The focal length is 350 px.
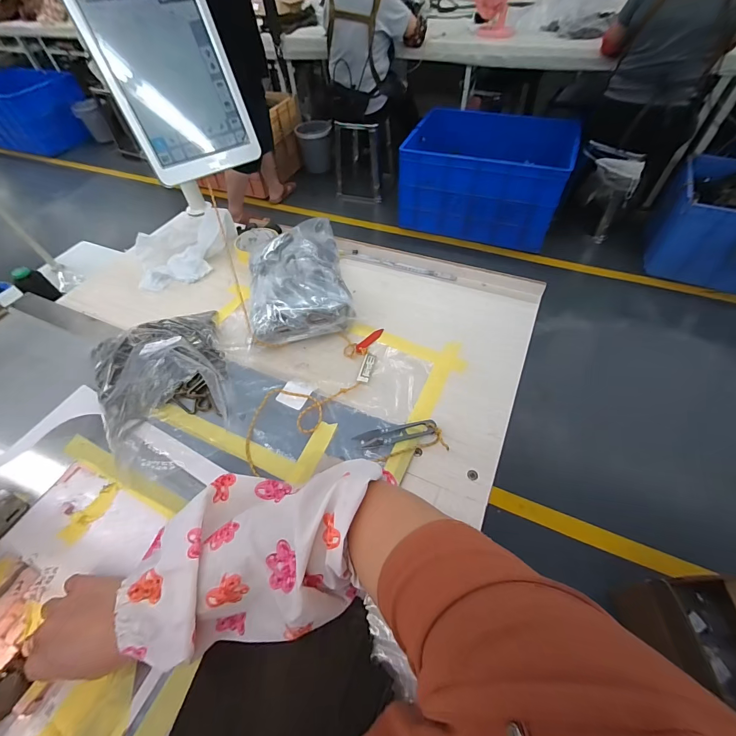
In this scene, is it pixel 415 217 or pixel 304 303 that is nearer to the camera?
pixel 304 303

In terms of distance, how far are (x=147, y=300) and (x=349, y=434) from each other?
47.3cm

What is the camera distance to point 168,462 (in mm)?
424

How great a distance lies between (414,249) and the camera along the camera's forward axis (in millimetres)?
2409

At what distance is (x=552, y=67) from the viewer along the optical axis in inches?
72.43

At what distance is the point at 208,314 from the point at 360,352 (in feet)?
0.900

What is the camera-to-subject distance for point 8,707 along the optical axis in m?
0.298

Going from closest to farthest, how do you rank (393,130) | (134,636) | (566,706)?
(566,706), (134,636), (393,130)

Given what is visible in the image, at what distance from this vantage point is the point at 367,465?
308 millimetres

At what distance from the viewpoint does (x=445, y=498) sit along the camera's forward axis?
0.393 metres

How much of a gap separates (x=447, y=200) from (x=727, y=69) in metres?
1.309

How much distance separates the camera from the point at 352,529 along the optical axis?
27.1cm

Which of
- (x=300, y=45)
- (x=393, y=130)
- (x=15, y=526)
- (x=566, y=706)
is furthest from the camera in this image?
(x=393, y=130)

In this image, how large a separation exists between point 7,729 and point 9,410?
1.569ft

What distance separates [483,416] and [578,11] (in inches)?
96.57

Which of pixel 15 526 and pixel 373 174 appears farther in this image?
pixel 373 174

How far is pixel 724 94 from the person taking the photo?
1.628m

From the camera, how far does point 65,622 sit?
27.6 centimetres

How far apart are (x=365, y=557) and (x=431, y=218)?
6.637ft

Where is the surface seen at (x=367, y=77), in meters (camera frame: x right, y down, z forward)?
(-0.004, -1.586, 1.916)

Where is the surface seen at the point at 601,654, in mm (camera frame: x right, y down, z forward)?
(90, 110, 135)

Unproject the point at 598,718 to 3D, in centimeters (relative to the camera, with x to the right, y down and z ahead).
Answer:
(7.7, 11.8, 11.8)

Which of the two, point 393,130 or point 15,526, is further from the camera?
point 393,130
